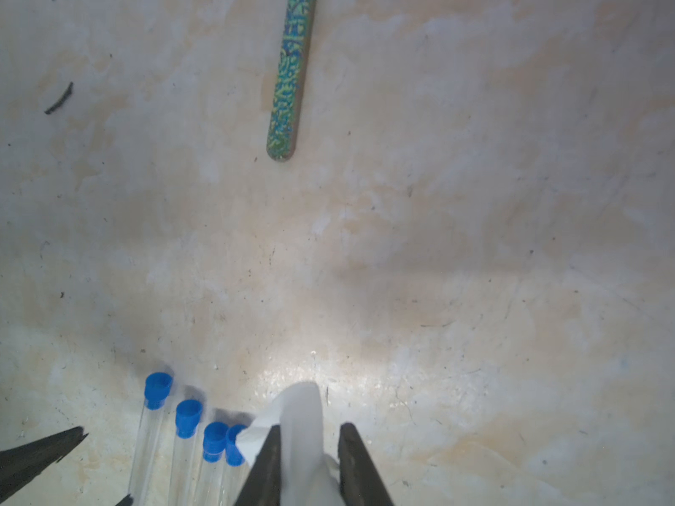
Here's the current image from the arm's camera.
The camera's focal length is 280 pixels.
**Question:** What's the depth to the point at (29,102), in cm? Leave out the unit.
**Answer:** 17.1

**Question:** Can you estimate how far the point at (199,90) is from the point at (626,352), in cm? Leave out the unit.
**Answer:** 23.1

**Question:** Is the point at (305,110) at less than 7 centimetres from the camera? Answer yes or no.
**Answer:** no

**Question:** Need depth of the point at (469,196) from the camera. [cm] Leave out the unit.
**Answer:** 13.2

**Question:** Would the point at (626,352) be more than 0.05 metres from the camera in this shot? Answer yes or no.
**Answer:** yes

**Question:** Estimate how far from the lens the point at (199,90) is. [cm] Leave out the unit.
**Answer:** 14.8

